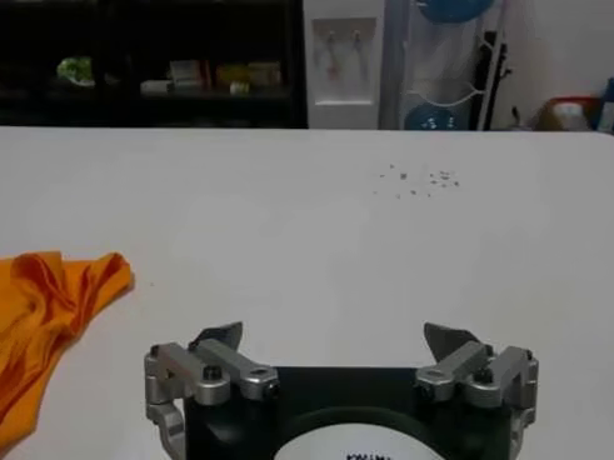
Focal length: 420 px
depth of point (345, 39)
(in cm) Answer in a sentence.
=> The estimated depth of point (345, 39) from the camera is 154.1 cm.
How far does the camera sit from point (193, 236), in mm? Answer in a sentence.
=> The distance from the camera to point (193, 236) is 473 mm.
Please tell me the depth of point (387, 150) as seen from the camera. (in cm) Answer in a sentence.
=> The z-distance from the camera to point (387, 150) is 61.8 cm.
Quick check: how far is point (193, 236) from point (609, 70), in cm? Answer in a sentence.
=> The 3D distance between point (193, 236) and point (609, 70) comes to 212.5 cm.
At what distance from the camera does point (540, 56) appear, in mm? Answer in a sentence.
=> Point (540, 56) appears at a camera distance of 1815 mm.
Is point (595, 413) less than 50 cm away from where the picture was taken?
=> yes
